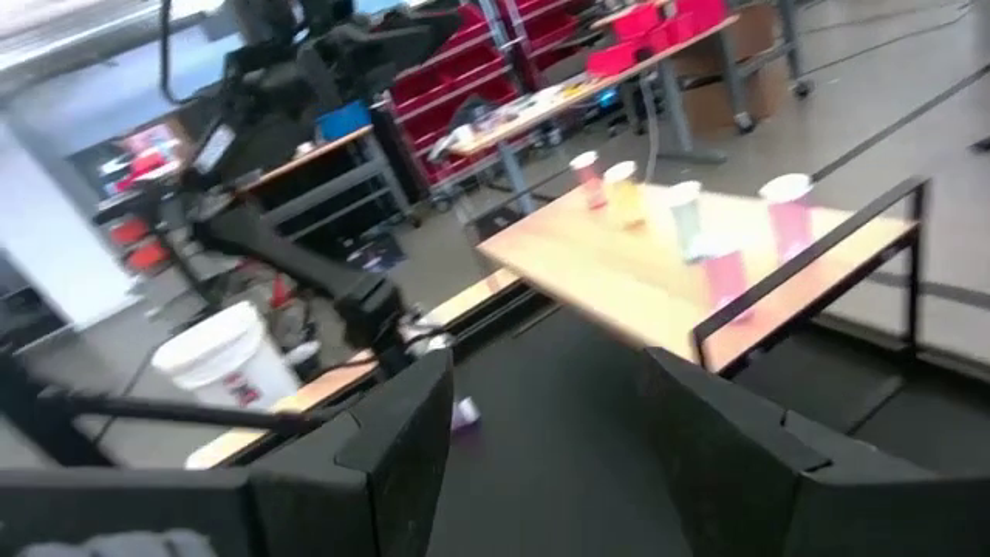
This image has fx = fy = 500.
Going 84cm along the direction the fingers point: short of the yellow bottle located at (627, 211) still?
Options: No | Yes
No

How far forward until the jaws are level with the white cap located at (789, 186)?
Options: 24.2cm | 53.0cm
24.2cm

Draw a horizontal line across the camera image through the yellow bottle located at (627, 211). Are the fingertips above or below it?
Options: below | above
below

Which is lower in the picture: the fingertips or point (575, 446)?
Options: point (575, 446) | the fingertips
point (575, 446)

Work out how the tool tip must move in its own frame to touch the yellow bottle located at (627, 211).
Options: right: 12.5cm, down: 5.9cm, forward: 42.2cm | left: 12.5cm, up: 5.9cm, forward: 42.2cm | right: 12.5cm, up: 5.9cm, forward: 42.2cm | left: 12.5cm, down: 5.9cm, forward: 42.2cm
right: 12.5cm, down: 5.9cm, forward: 42.2cm

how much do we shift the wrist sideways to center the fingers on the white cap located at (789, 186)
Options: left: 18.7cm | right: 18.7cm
right: 18.7cm

